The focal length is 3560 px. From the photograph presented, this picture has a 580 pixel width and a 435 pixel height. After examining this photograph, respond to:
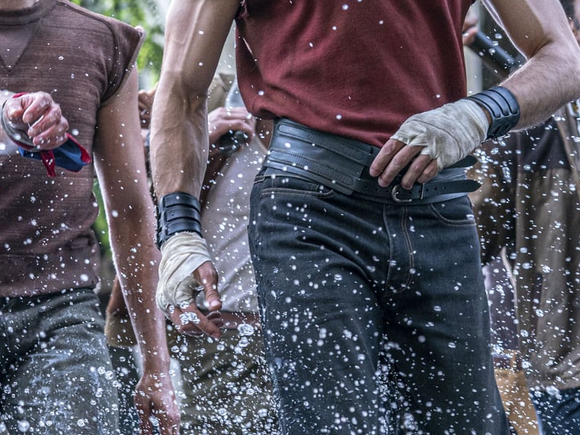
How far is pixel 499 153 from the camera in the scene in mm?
10407

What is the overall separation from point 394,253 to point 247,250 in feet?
13.9

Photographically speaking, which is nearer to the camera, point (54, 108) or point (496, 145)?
point (54, 108)

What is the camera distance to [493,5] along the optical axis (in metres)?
8.79

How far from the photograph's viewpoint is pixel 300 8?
8197 mm

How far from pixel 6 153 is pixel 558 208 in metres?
2.06

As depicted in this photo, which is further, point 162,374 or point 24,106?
point 162,374

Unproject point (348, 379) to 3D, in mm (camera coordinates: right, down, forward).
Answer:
(128, 352, 7737)

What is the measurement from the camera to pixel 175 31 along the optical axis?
8.56 m

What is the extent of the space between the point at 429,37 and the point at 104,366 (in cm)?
178

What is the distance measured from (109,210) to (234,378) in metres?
2.19

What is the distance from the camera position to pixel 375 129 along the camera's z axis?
8060 millimetres

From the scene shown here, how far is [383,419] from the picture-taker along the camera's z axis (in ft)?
26.1

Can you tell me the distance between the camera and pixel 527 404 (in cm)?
1171

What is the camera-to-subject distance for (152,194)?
11671 millimetres

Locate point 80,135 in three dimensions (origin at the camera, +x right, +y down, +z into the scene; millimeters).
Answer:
(-584, -227, 9880)

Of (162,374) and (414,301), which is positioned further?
(162,374)

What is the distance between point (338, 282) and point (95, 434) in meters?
1.73

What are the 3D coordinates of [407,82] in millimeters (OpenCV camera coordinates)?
(270, -310, 8155)

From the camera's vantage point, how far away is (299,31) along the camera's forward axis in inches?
324

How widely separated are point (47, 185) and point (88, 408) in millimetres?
694
